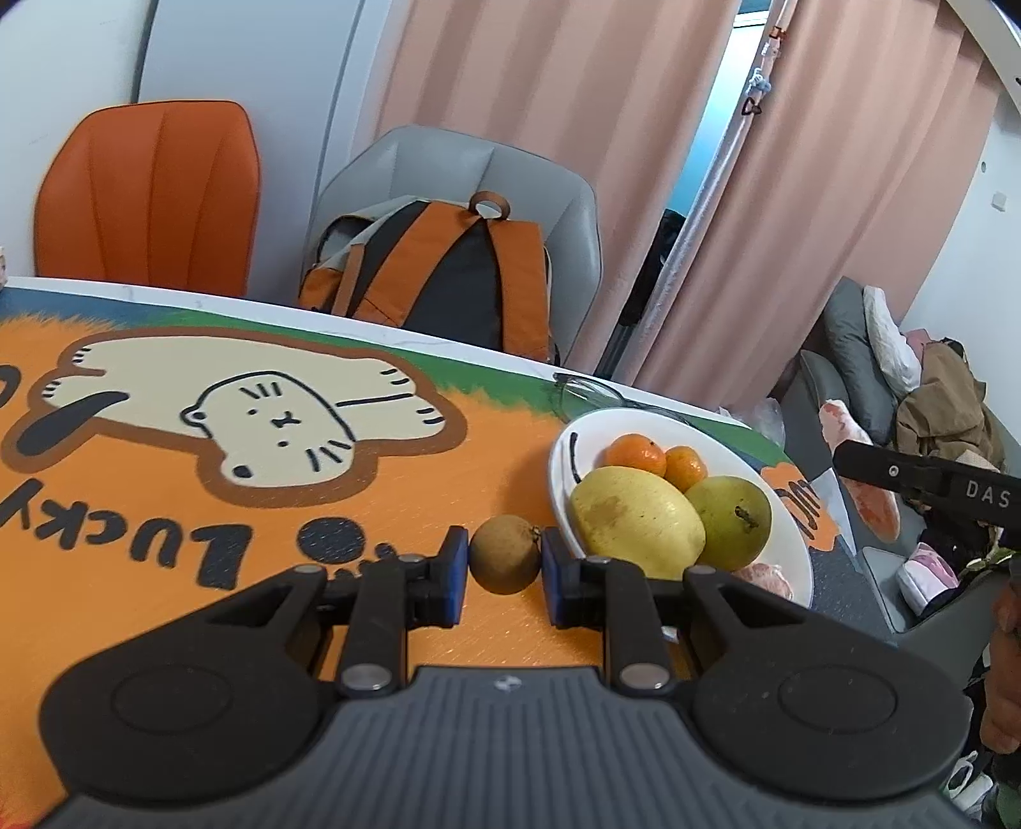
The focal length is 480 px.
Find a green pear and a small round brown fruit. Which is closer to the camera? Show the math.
Green pear: at (731, 520), depth ≈ 24.3 cm
Small round brown fruit: at (505, 553), depth ≈ 13.7 cm
Compare the depths: 13.7 < 24.3
Closer to the camera: small round brown fruit
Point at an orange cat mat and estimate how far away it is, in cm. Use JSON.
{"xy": [192, 485], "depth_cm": 22.6}
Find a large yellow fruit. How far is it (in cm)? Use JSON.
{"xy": [635, 520], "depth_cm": 23.5}
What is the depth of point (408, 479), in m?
0.288
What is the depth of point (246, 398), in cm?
29.4
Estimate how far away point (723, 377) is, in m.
1.825
